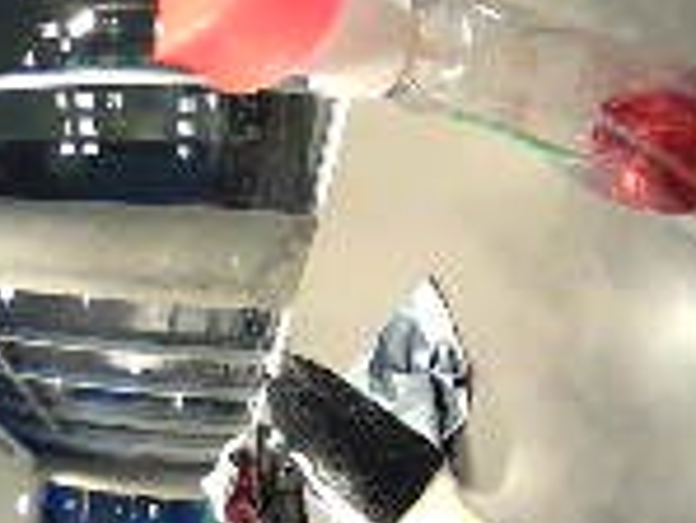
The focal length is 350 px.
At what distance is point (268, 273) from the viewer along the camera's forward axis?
1889 mm

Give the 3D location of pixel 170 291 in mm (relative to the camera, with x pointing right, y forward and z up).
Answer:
(-946, 1749, -176)

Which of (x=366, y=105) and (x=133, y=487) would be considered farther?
(x=133, y=487)

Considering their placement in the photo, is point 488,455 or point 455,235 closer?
point 488,455

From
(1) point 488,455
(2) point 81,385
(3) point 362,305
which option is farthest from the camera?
(2) point 81,385

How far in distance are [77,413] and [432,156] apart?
5869 mm

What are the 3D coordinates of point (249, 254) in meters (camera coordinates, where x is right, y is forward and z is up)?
(-0.515, 1.840, 0.035)

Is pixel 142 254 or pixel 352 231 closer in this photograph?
pixel 352 231

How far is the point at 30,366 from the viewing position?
3.10 m

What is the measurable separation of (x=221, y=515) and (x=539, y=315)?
189.9 centimetres

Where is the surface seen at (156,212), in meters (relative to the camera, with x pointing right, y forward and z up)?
(-1.045, 1.749, 0.273)

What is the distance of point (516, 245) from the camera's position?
32.3 centimetres

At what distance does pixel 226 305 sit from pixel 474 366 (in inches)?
70.62

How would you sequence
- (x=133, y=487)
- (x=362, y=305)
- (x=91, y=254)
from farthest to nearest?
(x=133, y=487) > (x=91, y=254) > (x=362, y=305)

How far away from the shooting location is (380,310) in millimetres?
574

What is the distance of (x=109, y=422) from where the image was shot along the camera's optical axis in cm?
420.4

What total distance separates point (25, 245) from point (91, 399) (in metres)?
3.98

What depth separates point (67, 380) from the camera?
3212mm

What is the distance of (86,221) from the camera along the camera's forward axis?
5.015 feet

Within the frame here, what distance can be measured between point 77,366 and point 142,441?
2.06m

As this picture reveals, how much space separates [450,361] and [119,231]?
1784mm

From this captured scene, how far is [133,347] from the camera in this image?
3051 mm

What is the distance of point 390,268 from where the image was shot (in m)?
0.56
